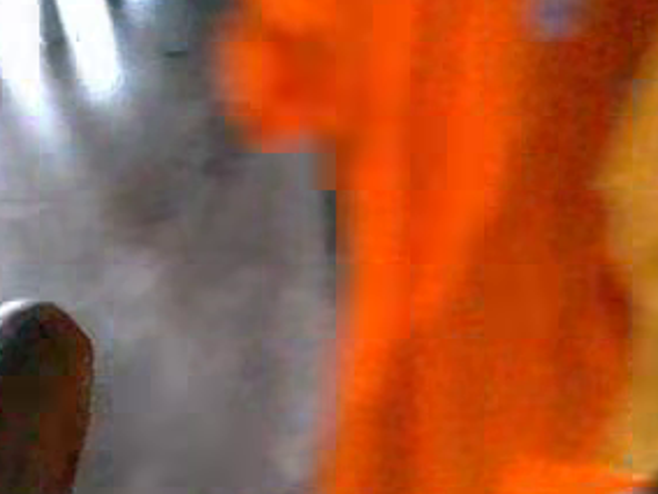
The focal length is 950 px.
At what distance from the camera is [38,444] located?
85mm

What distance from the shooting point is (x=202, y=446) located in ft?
3.049

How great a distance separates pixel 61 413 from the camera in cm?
9.5

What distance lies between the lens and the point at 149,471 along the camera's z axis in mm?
909

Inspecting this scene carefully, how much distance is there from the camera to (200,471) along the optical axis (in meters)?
0.908
